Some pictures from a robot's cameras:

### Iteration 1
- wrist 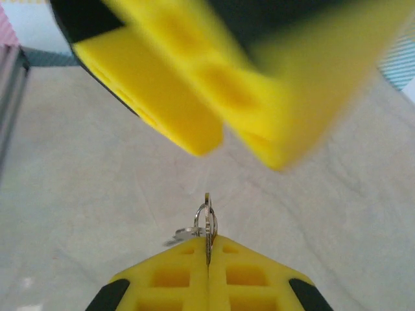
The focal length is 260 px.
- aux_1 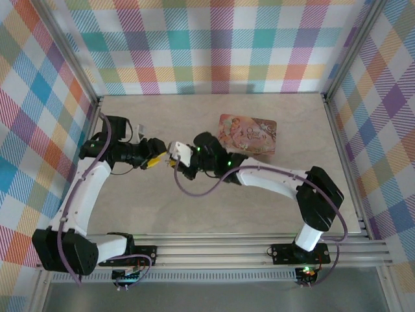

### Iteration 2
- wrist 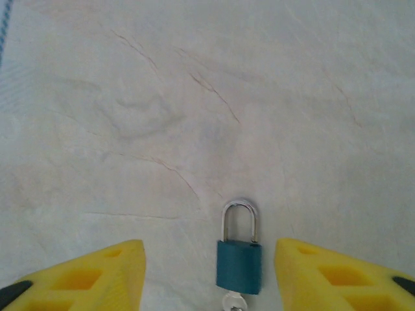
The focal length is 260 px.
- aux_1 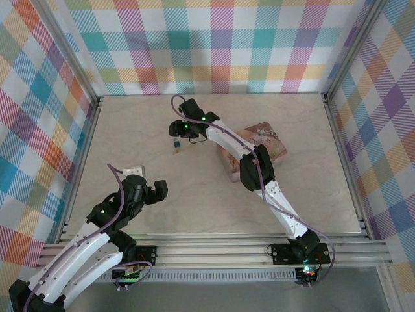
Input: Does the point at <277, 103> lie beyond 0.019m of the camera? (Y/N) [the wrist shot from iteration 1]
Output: Y
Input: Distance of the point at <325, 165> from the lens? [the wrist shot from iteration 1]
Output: Close to 0.385m.
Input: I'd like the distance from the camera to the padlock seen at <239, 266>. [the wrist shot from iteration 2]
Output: I'd say 0.133m.
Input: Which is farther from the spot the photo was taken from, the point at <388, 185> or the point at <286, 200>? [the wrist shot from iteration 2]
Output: It's the point at <286, 200>.
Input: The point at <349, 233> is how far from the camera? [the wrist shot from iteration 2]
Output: I'd say 0.118m.
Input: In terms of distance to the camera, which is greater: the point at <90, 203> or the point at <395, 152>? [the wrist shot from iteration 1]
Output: Farther: the point at <395, 152>
